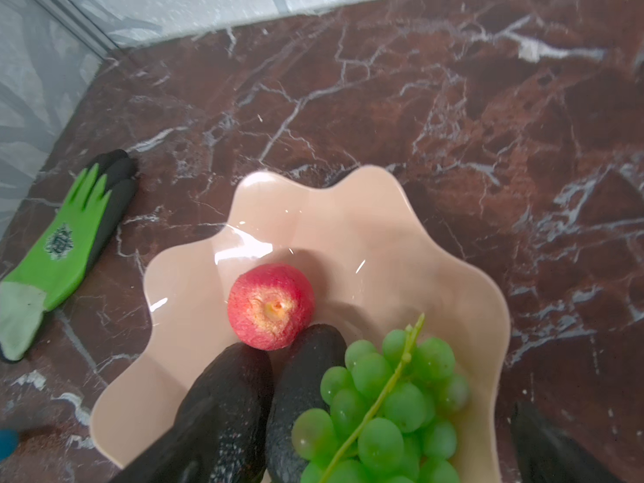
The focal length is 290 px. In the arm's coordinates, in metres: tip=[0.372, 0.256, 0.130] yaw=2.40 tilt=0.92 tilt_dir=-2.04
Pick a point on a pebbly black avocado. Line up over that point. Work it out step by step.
Pebbly black avocado: pixel (317, 348)
Going straight down, the gripper lands at: (387, 404)
Gap right in the image ≈ -0.051 m
Gap up in the image ≈ 0.026 m
Image right, in the arm's axes = (cos(yaw), sin(yaw)) = (cos(2.40), sin(2.40)) = (-0.737, 0.675)
Image up, in the arm's axes = (-sin(yaw), cos(yaw)) = (-0.675, -0.737)
Move = gap right · image right + gap up · image up = -0.051 · (-0.737, 0.675) + 0.026 · (-0.675, -0.737) = (0.020, -0.054) m
New position = tip + move = (0.372, 0.256) + (0.020, -0.054) = (0.392, 0.202) m
Length of the move = √(0.020² + (-0.054)²) = 0.058 m
Lined up before moving (within 0.02 m)? 0.058 ≥ 0.02, so no
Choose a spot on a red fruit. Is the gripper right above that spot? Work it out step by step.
Red fruit: pixel (271, 303)
Going straight down, the gripper lands at: (387, 404)
Gap right in the image ≈ -0.081 m
Gap up in the image ≈ 0.052 m
Image right, in the arm's axes = (cos(yaw), sin(yaw)) = (cos(2.40), sin(2.40)) = (-0.737, 0.675)
Image up, in the arm's axes = (-sin(yaw), cos(yaw)) = (-0.675, -0.737)
Move = gap right · image right + gap up · image up = -0.081 · (-0.737, 0.675) + 0.052 · (-0.675, -0.737) = (0.025, -0.093) m
New position = tip + move = (0.372, 0.256) + (0.025, -0.093) = (0.397, 0.163) m
Length of the move = √(0.025² + (-0.093)²) = 0.096 m
Lined up (within 0.02 m)? 0.096 ≥ 0.02, so no
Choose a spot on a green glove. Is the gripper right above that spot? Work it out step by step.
Green glove: pixel (42, 281)
Going straight down, the gripper lands at: (387, 404)
Gap right in the image ≈ -0.420 m
Gap up in the image ≈ 0.109 m
Image right, in the arm's axes = (cos(yaw), sin(yaw)) = (cos(2.40), sin(2.40)) = (-0.737, 0.675)
Image up, in the arm's axes = (-sin(yaw), cos(yaw)) = (-0.675, -0.737)
Move = gap right · image right + gap up · image up = -0.420 · (-0.737, 0.675) + 0.109 · (-0.675, -0.737) = (0.236, -0.364) m
New position = tip + move = (0.372, 0.256) + (0.236, -0.364) = (0.608, -0.108) m
Length of the move = √(0.236² + (-0.364)²) = 0.434 m
Lined up (within 0.02 m)? 0.434 ≥ 0.02, so no
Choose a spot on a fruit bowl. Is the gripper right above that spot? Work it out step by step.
Fruit bowl: pixel (346, 231)
Going straight down, the gripper lands at: (387, 404)
Gap right in the image ≈ -0.037 m
Gap up in the image ≈ 0.104 m
Image right, in the arm's axes = (cos(yaw), sin(yaw)) = (cos(2.40), sin(2.40)) = (-0.737, 0.675)
Image up, in the arm's axes = (-sin(yaw), cos(yaw)) = (-0.675, -0.737)
Move = gap right · image right + gap up · image up = -0.037 · (-0.737, 0.675) + 0.104 · (-0.675, -0.737) = (-0.043, -0.102) m
New position = tip + move = (0.372, 0.256) + (-0.043, -0.102) = (0.329, 0.154) m
Length of the move = √((-0.043)² + (-0.102)²) = 0.111 m
Lined up (within 0.02 m)? 0.111 ≥ 0.02, so no
